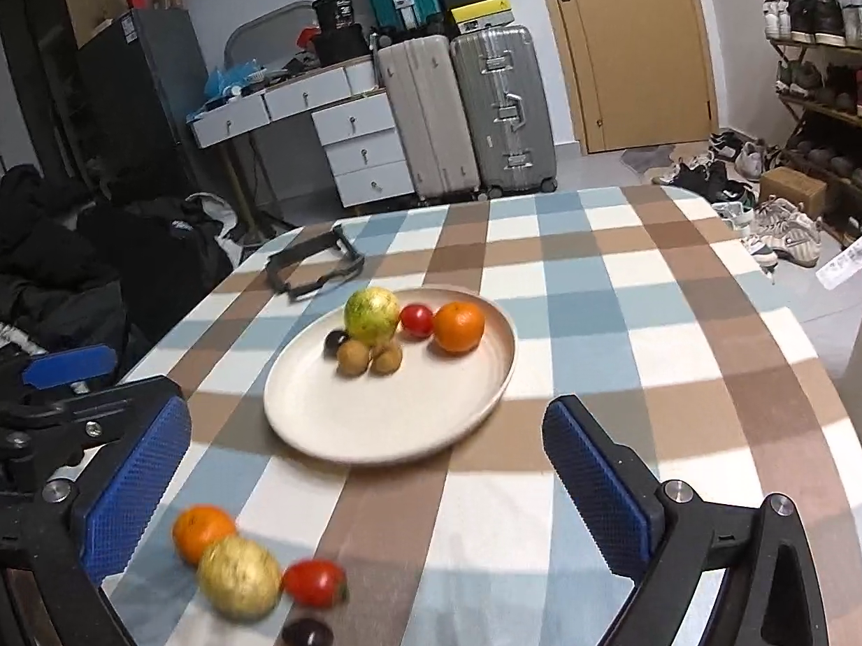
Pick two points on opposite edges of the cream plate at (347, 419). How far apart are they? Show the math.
Physical size ≈ 19.0 cm
Edge pixels: (266, 417), (515, 343)
Size in the image = √((515 − 266)² + (417 − 343)²) = 260 px
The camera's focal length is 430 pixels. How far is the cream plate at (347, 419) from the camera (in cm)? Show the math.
Depth = focal length × physical size / size in the image = 430 × 19.0 / 260 = 31.4 cm
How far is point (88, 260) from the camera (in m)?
0.699
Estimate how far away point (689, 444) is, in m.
0.191
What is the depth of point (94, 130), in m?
2.168
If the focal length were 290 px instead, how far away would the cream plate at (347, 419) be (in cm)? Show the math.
Depth = focal length × physical size / size in the image = 290 × 19.0 / 260 = 21.2 cm
